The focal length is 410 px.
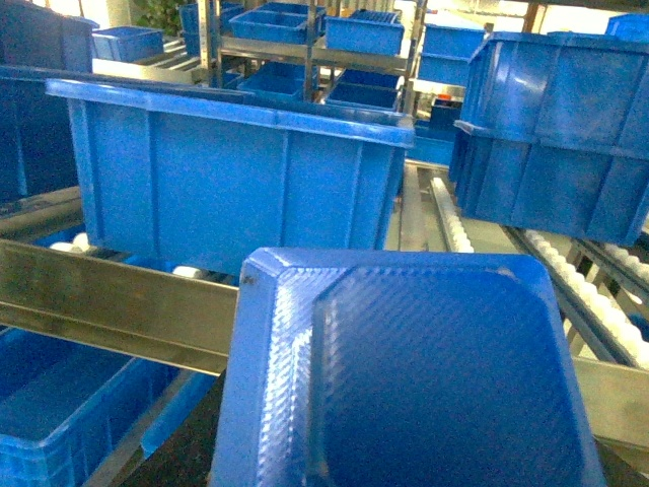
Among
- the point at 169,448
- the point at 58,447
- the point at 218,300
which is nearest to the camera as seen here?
the point at 169,448

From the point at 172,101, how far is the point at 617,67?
2.257 feet

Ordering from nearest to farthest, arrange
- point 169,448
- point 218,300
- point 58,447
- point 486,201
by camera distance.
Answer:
point 169,448 < point 218,300 < point 58,447 < point 486,201

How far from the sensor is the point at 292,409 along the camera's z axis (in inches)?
2.53

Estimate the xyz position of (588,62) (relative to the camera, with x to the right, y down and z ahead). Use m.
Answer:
(0.415, -0.310, 0.663)

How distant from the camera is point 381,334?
70 millimetres

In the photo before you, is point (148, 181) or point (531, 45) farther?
point (531, 45)

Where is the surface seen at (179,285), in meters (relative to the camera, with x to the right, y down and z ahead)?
(-0.138, 0.030, 0.368)

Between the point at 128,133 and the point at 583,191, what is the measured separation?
28.80 inches

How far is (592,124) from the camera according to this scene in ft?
2.28

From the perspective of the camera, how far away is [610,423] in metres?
0.34

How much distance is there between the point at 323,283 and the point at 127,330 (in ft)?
1.22

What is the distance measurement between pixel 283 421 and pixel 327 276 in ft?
0.09

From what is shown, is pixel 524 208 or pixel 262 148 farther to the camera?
pixel 524 208

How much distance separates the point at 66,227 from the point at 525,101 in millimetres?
735

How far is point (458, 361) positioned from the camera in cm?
6.9

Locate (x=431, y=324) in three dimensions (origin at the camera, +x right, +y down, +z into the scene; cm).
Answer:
(1.7, 1.3, 7.2)

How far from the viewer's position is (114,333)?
15.25 inches

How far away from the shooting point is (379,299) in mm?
74

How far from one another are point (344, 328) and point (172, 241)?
0.39 metres

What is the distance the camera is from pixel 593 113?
2.258 ft

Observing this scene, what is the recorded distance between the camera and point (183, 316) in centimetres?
37.5

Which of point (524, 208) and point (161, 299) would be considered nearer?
point (161, 299)
